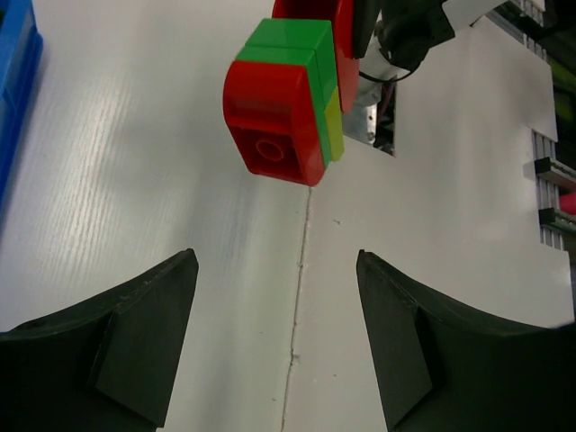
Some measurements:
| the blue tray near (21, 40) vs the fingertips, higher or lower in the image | higher |
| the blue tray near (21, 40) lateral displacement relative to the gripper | 19.0 centimetres to the left |
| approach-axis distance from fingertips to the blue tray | 18.3 centimetres |
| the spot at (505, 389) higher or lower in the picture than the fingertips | lower |
